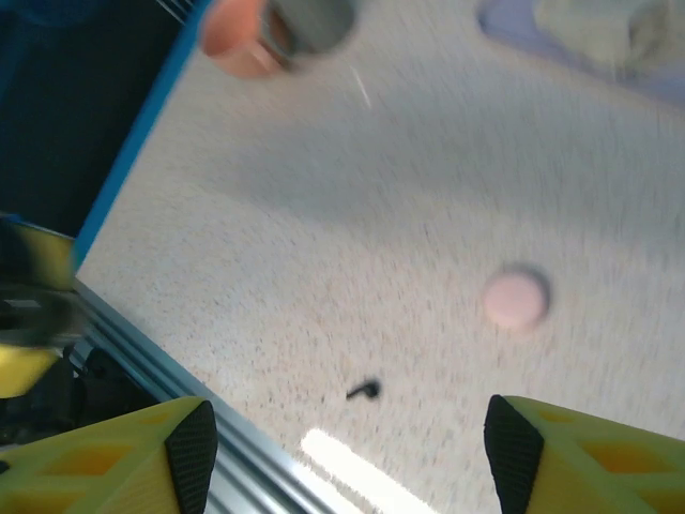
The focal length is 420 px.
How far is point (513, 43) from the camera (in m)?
0.414
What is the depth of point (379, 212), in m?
0.436
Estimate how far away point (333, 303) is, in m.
0.430
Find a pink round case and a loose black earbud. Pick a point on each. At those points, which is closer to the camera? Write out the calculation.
Pink round case: pixel (517, 297), depth ≈ 33.1 cm
Loose black earbud: pixel (365, 391), depth ≈ 38.3 cm
Compare the depths: 33.1 < 38.3
Closer to the camera: pink round case
